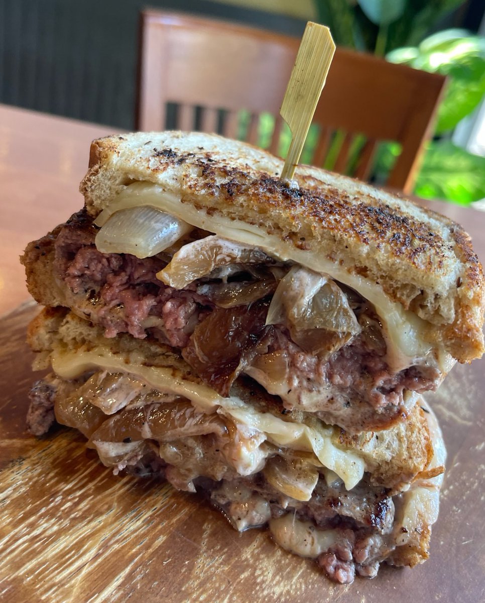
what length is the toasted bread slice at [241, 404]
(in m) 0.125 m
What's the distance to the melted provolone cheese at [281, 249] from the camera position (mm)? 228 mm
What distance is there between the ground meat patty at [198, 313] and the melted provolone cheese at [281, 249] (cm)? 3.0 cm
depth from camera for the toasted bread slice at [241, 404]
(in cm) 24.2 cm
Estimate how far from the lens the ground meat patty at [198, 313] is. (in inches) 9.3 in
